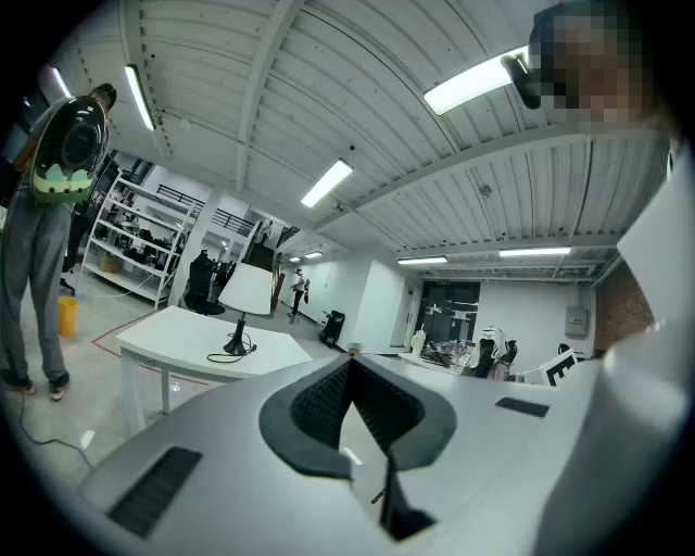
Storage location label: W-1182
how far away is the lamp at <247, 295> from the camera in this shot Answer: Roughly 0.55 meters
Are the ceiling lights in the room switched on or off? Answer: The ceiling lights are switched on.
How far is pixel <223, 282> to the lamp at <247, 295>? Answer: Roughly 6.69 meters
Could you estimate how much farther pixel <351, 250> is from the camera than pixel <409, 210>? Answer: Roughly 2.12 meters
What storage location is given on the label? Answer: The storage location given is W-1182.
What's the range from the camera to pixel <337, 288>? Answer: Roughly 4.60 meters
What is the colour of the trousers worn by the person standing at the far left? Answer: The trousers are grey.
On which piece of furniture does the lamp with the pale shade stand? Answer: The lamp stands on a white table.
